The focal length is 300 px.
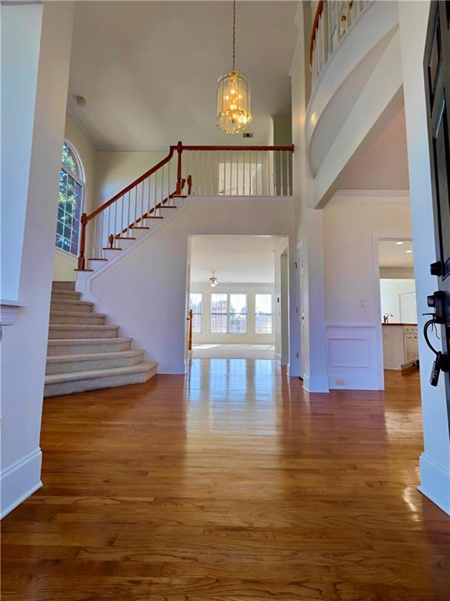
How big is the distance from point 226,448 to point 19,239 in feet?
5.60

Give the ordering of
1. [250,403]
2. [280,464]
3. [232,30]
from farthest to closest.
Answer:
[232,30] → [250,403] → [280,464]

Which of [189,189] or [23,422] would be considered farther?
[189,189]

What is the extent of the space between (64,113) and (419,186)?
1.99 meters

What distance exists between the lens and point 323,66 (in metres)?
2.85

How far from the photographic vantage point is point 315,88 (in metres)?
3.14

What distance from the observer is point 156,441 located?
2.12 meters

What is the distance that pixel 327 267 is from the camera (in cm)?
416

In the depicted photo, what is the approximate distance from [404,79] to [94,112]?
658 cm

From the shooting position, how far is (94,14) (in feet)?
14.2

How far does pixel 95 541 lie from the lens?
112cm

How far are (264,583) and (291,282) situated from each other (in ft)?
13.9

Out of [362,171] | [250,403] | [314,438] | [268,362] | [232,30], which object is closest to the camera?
[314,438]

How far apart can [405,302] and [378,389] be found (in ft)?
23.1

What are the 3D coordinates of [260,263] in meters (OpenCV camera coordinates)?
(1.06, -1.11, 8.95)

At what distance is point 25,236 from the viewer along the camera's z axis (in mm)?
1380

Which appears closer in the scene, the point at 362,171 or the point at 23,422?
the point at 23,422

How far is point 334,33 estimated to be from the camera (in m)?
2.84

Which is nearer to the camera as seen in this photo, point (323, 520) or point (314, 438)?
point (323, 520)

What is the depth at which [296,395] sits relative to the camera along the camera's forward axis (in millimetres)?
3568

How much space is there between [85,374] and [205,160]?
5726 millimetres

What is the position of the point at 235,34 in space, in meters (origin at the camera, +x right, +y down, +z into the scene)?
(0.16, -4.11, 4.62)

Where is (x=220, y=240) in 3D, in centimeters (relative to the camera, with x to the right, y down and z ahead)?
(-9, -123, 615)
